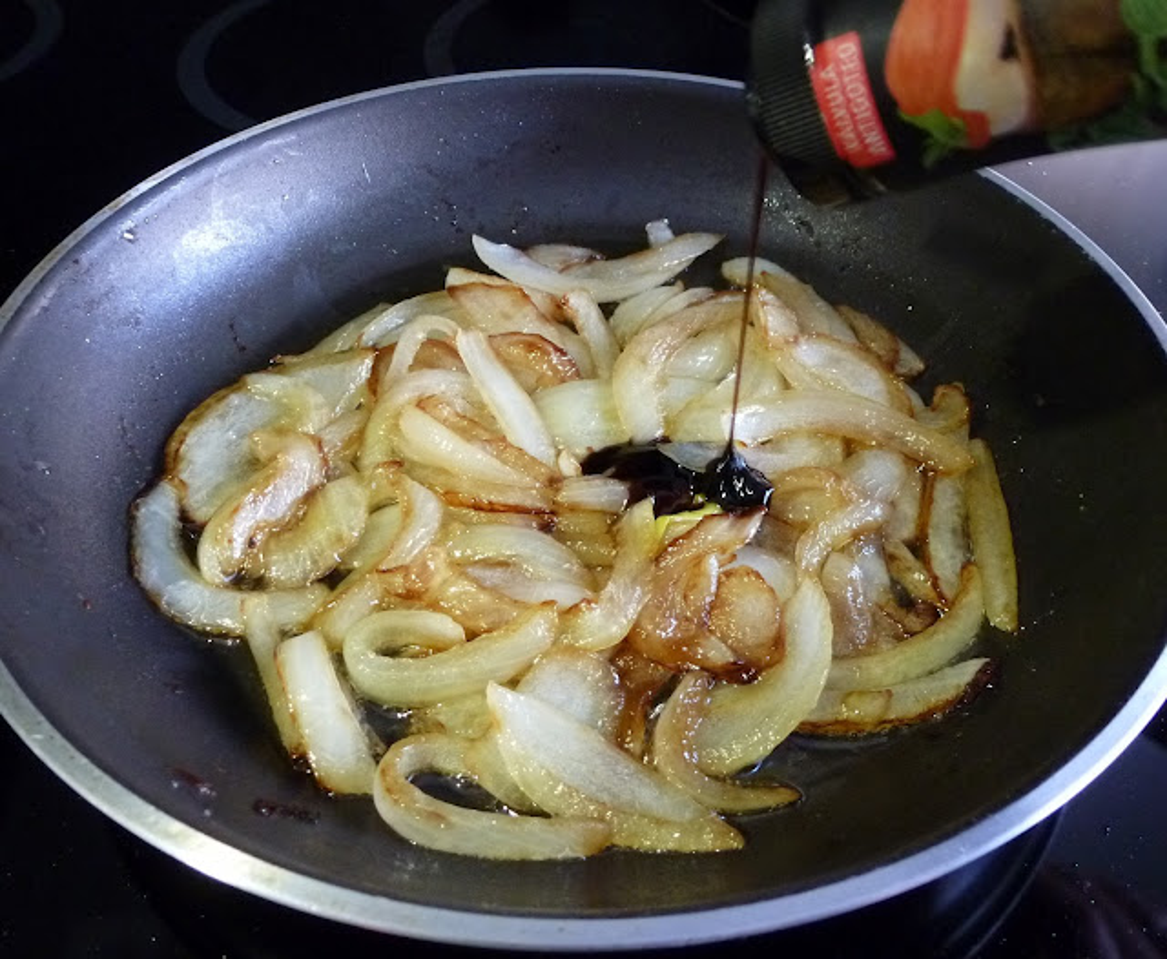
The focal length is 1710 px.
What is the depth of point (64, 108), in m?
0.479
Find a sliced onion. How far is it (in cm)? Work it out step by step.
Pixel: (598, 270)
Opposite edges: (491, 268), (719, 241)
Apparent span = √((719 − 491)² + (268 − 241)²) = 230 px
Physical span ≈ 5.8 cm
Distance = focal length × physical span / apparent span = 1710 × 5.8 / 230 = 43.1 cm
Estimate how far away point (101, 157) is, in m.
0.469
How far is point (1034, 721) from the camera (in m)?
0.330
